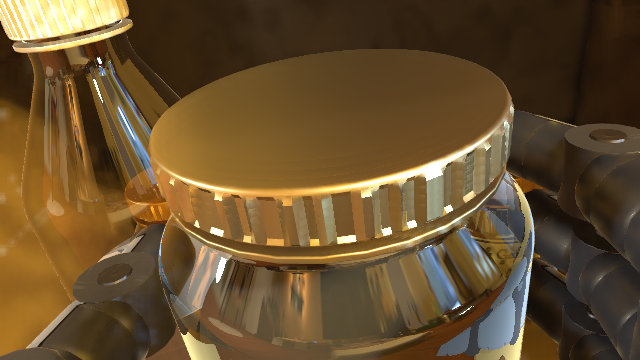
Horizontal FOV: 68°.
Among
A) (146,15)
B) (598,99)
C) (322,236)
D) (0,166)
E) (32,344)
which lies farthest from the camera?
(146,15)

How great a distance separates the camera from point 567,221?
0.11 metres

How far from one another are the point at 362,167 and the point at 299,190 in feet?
0.04

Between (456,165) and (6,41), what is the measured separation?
234 mm

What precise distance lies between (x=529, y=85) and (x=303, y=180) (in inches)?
10.22

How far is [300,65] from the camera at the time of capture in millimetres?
127

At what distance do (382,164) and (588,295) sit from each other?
0.06 meters

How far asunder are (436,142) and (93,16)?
0.11 meters

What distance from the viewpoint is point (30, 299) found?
22.6cm

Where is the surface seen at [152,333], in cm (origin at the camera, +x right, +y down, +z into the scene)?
(-4.0, 3.7, 11.3)

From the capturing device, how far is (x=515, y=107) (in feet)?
0.98

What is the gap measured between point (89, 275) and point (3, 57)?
0.16m

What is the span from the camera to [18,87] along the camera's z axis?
22.8 centimetres

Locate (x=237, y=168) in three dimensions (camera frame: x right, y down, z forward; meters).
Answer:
(-0.014, -0.002, 0.080)

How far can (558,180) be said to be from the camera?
0.10m

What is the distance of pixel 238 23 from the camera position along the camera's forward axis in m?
0.28

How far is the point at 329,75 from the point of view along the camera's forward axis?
11.7cm

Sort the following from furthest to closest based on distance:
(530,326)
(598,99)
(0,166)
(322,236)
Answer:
(598,99) > (530,326) > (0,166) > (322,236)

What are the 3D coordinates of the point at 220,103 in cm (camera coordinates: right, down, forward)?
(-2.3, -1.8, 10.9)

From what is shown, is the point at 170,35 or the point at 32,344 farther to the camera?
the point at 170,35

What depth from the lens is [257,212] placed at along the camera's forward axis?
7.5 cm

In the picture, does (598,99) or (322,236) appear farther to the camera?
(598,99)

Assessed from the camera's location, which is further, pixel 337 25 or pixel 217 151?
pixel 337 25
